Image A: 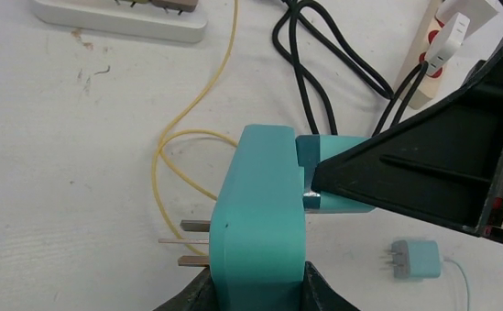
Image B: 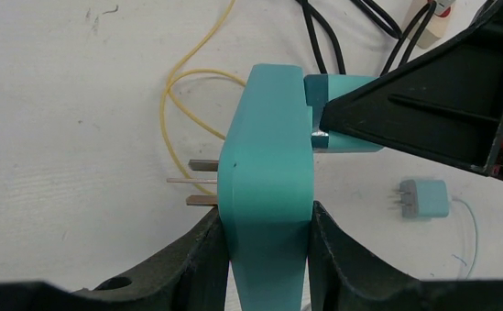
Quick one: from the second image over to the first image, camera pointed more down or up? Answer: up
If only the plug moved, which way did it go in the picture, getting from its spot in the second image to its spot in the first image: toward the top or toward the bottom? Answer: toward the bottom
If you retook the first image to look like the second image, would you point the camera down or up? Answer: down
